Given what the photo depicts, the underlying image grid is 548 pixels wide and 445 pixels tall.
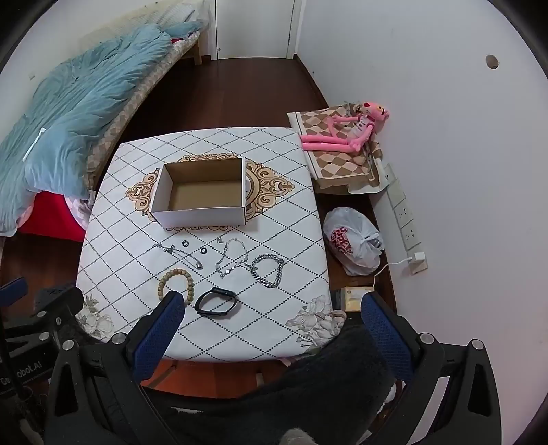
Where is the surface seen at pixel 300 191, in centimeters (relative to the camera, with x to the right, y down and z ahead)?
(6.5, -9.3, 47.4)

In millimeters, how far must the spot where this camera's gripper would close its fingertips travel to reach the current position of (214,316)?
268

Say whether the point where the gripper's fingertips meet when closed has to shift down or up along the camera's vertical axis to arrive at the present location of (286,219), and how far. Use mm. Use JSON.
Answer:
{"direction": "up", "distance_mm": 65}

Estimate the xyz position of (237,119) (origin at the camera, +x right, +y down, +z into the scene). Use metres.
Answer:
(-0.229, -0.750, 1.248)

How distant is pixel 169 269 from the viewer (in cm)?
37.5

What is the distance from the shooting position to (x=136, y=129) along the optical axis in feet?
3.831

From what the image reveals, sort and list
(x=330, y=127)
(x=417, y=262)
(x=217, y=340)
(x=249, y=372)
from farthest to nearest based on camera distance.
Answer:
(x=330, y=127), (x=249, y=372), (x=417, y=262), (x=217, y=340)

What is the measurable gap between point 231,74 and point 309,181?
71.91 inches

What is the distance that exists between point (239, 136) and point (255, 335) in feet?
1.623

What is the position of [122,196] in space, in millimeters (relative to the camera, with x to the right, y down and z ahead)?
(-381, -91, 434)

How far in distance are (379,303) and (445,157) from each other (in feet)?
2.122

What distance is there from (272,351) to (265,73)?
2.156m

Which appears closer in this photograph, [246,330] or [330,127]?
[246,330]

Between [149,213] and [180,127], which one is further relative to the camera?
[180,127]

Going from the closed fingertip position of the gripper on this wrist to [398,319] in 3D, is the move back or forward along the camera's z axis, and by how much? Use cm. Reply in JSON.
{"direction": "back", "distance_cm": 5.3}

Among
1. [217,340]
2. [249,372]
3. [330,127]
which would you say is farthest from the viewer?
[330,127]

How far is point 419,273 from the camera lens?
0.610 metres

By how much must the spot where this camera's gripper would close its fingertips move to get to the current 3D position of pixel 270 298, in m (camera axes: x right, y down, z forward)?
(-0.004, 0.083, 0.242)

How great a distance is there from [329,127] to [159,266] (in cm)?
91.9

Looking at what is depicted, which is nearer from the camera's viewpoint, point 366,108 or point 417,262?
point 417,262

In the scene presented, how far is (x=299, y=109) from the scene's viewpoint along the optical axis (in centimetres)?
135.3

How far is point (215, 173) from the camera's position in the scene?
0.444 m

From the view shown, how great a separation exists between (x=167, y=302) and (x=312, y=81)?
1.980m

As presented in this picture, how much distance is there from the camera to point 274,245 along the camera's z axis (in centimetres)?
41.5

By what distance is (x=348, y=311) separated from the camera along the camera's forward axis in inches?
28.64

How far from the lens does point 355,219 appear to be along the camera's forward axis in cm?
81.8

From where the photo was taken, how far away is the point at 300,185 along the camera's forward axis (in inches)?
18.98
